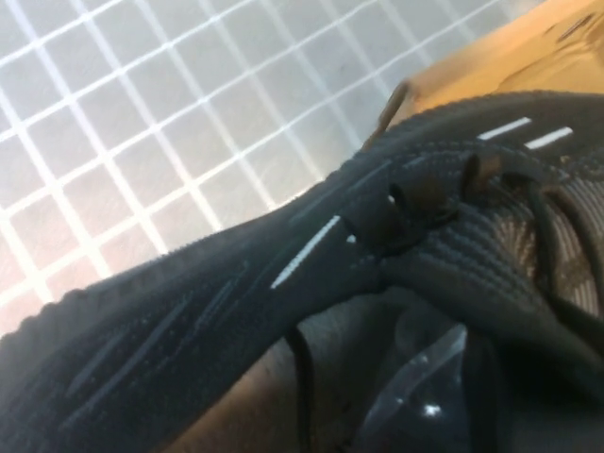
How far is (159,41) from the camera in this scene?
0.411m

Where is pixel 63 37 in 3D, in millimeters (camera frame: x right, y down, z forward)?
(-164, -139, 407)

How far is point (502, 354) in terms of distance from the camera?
10.2 centimetres

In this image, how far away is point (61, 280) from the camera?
376mm

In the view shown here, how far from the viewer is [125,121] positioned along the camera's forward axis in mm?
399

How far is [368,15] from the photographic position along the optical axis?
1.394ft

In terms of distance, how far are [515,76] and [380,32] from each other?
0.103 m

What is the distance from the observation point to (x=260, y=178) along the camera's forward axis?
397 mm

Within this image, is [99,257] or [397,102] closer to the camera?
[397,102]

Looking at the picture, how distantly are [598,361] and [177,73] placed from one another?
14.51 inches

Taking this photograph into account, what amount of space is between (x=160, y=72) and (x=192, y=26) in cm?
4.1

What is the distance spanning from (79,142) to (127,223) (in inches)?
2.63

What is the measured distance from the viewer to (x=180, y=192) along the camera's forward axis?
1.285ft

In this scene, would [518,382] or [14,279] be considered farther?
[14,279]

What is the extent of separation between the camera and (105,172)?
15.40 inches

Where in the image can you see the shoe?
[311, 274]

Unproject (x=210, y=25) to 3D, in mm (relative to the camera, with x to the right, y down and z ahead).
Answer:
(-60, -151, 416)

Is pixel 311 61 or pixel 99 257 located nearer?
pixel 99 257
